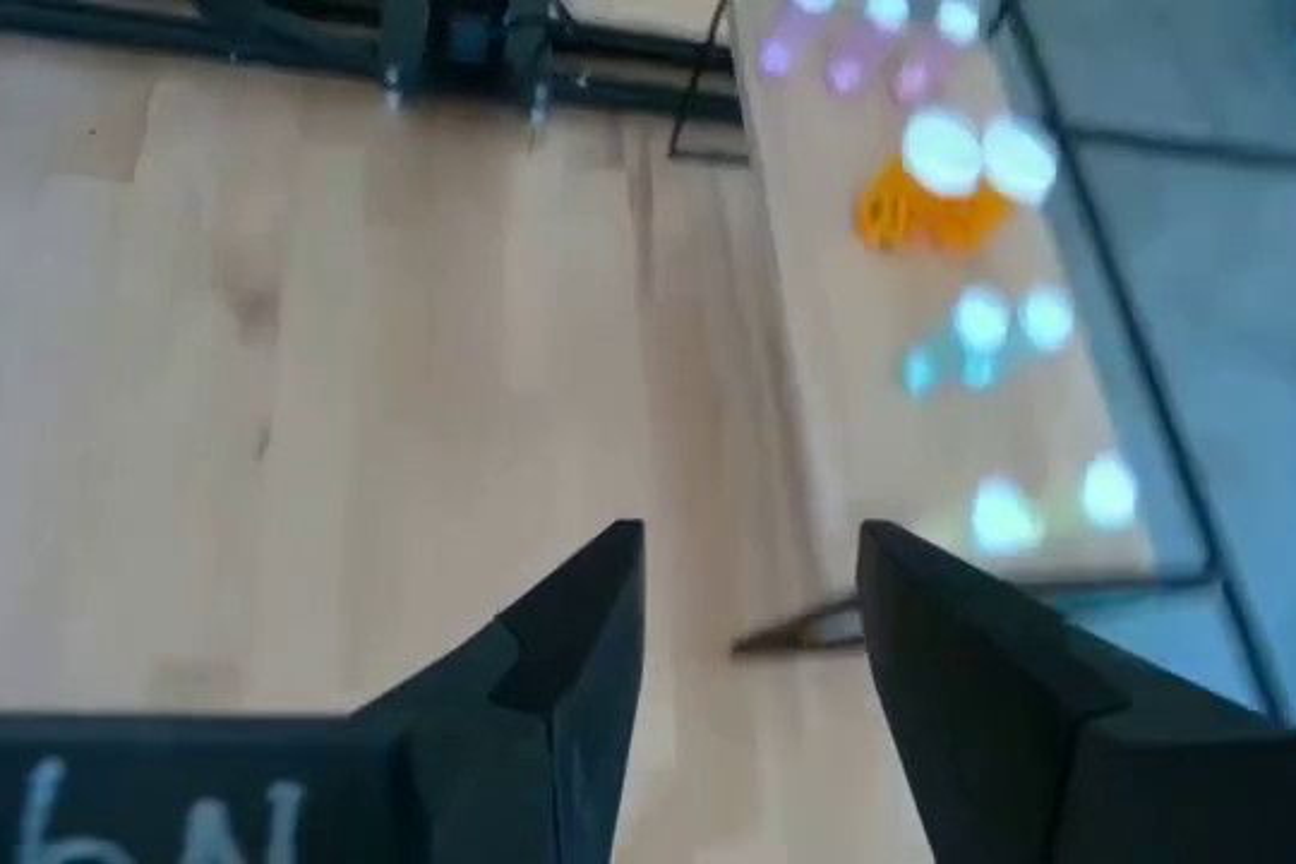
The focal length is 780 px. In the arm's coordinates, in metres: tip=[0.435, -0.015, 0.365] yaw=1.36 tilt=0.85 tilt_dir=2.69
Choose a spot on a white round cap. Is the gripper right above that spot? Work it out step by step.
White round cap: at (1047, 322)
Going straight down, the gripper lands at: (515, 747)
Gap right in the picture ≈ 0.225 m
Gap up in the picture ≈ 0.185 m
Picture right, in the arm's axes = (cos(yaw), sin(yaw)) = (cos(1.36), sin(1.36)) = (0.209, 0.978)
Picture up, in the arm's axes = (-sin(yaw), cos(yaw)) = (-0.978, 0.209)
Move = gap right * picture right + gap up * picture up = 0.225 * (0.209, 0.978) + 0.185 * (-0.978, 0.209) = (-0.134, 0.259) m
New position = tip + move = (0.435, -0.015) + (-0.134, 0.259) = (0.301, 0.244) m
Length of the move = sqrt((-0.134)^2 + 0.259^2) = 0.292 m
Lined up (within 0.02 m)? 0.292 >= 0.02, so no
